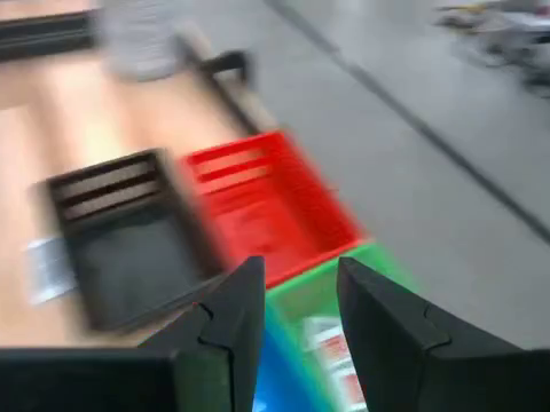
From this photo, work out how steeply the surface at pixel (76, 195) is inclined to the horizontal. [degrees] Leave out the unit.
76
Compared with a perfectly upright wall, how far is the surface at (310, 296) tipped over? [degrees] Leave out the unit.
13
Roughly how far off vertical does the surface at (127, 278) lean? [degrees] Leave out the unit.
89
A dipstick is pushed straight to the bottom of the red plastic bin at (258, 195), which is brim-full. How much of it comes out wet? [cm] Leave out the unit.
5.6
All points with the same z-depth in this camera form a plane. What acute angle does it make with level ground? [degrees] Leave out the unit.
39
